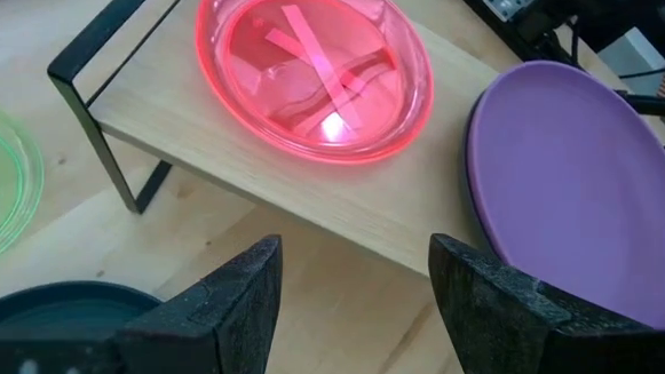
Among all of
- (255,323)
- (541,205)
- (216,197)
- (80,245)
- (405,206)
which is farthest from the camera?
(216,197)

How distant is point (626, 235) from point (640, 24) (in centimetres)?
69.9

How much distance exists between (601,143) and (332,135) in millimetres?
227

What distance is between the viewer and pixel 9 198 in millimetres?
282

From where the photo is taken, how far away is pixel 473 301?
0.269 feet

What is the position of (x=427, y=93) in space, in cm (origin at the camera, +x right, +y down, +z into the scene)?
(6.5, -6.5, 25.7)

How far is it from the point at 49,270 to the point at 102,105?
16.6cm

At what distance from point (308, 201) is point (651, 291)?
0.802ft

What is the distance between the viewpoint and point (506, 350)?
0.071m

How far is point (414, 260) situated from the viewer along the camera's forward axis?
22.1 cm

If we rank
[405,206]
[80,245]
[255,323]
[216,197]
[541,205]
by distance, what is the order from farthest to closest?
1. [216,197]
2. [80,245]
3. [541,205]
4. [405,206]
5. [255,323]

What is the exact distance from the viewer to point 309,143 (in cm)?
22.0

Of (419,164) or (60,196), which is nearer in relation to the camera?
(419,164)

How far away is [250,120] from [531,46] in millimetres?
548

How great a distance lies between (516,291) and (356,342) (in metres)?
0.294

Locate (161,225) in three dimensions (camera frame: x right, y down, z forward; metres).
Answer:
(-0.147, 0.033, 0.315)

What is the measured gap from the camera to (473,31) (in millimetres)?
574

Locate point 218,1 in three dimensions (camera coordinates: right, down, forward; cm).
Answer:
(-7.1, -11.4, 22.8)

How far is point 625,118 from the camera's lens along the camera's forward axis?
0.296 metres

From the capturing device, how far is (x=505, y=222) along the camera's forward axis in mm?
238

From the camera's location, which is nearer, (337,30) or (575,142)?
(337,30)

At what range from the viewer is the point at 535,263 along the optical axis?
0.771ft

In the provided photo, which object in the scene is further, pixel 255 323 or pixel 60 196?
pixel 60 196
